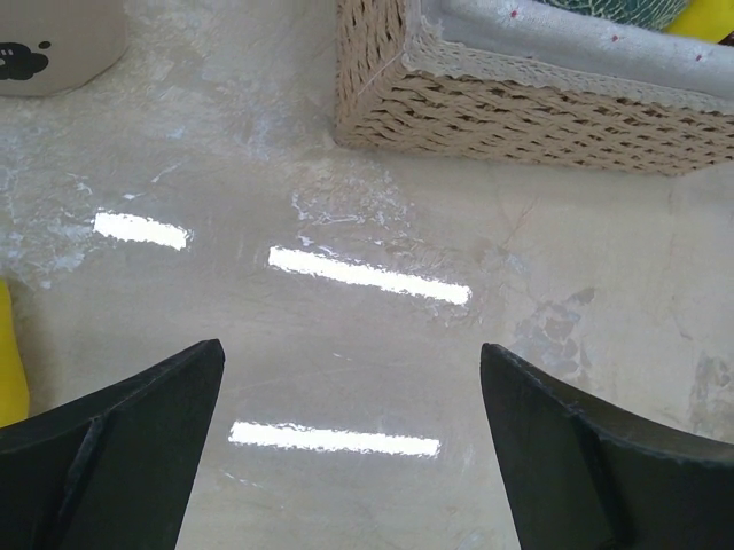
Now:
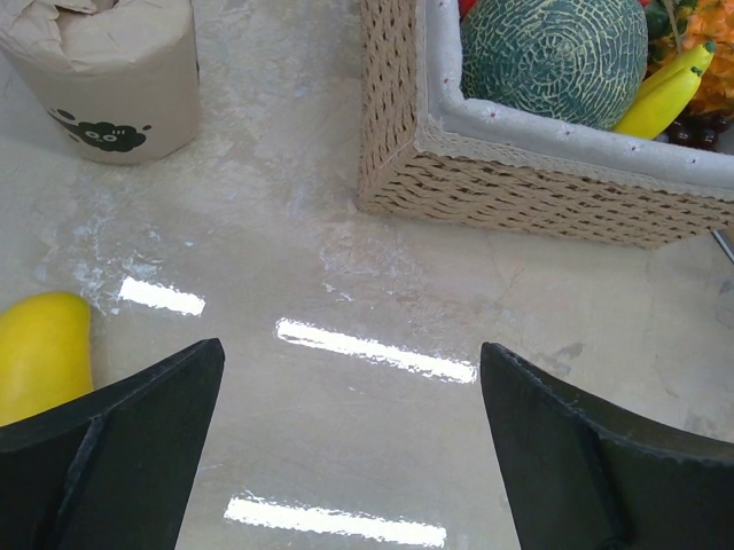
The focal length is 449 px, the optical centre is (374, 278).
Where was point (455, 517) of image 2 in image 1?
[456, 482]
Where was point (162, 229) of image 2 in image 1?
[93, 180]
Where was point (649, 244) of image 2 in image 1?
[675, 171]
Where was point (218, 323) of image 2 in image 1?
[176, 291]
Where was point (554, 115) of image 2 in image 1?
[594, 11]
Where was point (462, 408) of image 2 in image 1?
[462, 368]
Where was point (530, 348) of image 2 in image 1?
[537, 297]
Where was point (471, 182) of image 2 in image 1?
[476, 108]
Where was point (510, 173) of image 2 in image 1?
[527, 95]
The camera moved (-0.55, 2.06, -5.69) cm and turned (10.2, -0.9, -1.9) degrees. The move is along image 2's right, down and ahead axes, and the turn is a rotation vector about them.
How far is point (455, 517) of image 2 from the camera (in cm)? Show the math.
Same point in image 1: (456, 482)
Lens distortion: small
Without the rotation = (456, 482) rotated by (-10.2, 0.9, 1.9) degrees = (464, 592)
Parallax in y = 592 − 517 = 75 px
Pixels from centre = 592 − 278 = 314 px
Depth = (focal length × move down − pixels from centre × move ahead) ÷ parallax = (449 × 2.06 − 314 × (-5.69)) ÷ 75 = (924.94 − (-1786.66)) ÷ 75 = 2711.6 ÷ 75 = 36.2 cm
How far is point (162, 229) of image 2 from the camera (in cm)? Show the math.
Same point in image 1: (93, 180)
Lens distortion: small
Without the rotation = (93, 180) rotated by (-10.2, 0.9, 1.9) degrees = (111, 253)
Parallax in x = 111 − 162 = -51 px
Pixels from centre = 111 − 374 = -263 px
Depth = (focal length × move right − pixels from centre × move ahead) ÷ parallax = (449 × (-0.55) − (-263) × (-5.69)) ÷ (-51) = (-246.95 − 1496.47) ÷ (-51) = -1743.42 ÷ (-51) = 34.2 cm
